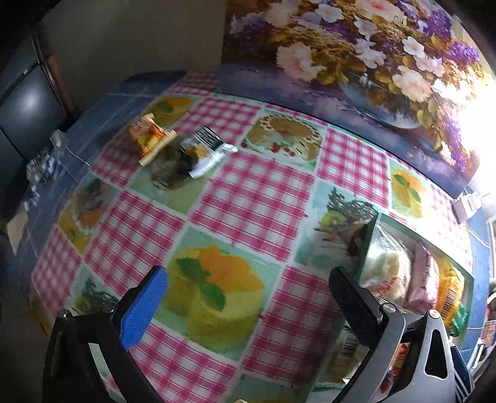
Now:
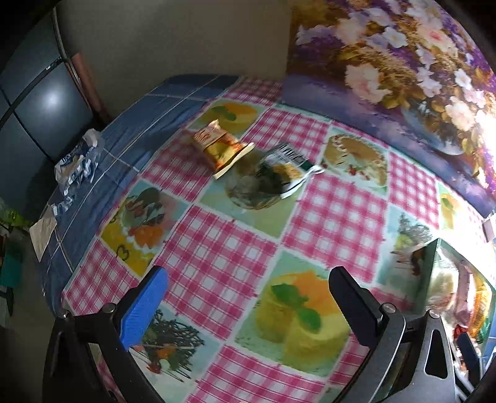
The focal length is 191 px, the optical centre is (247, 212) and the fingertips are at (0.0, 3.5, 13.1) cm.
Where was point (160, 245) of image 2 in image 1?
[97, 226]
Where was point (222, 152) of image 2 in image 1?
[147, 141]
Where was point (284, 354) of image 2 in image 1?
[189, 329]
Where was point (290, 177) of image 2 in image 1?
[198, 157]
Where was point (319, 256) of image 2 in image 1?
[224, 232]
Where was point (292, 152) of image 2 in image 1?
[207, 134]
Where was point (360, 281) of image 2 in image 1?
[272, 258]
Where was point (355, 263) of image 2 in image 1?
[266, 239]
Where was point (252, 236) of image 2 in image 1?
[164, 214]
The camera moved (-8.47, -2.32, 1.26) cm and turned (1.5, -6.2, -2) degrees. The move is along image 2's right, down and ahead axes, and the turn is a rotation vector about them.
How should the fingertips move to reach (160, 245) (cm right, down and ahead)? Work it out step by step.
Match in image 1: (97, 226)
Lens distortion: too large to triangulate
Estimated depth ~ 22.2 cm
Right of the camera ~ -11.0 cm
Down from the camera ~ 4.2 cm
Offset = (right, down, depth) - fingertips = (-11.0, 4.2, 22.2) - (0.0, 3.5, 13.1) = (-11.0, 0.7, 9.1) cm
Between the fingers? no
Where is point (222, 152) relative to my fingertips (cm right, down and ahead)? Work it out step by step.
Match in image 1: (147, 141)
Lens distortion: too large to triangulate
Estimated depth ~ 24.6 cm
Right of the camera ~ -3.3 cm
Down from the camera ~ -8.1 cm
Offset = (right, down, depth) - fingertips = (-3.3, -8.1, 24.6) - (0.0, 3.5, 13.1) = (-3.3, -11.6, 11.5) cm
Between the fingers? no
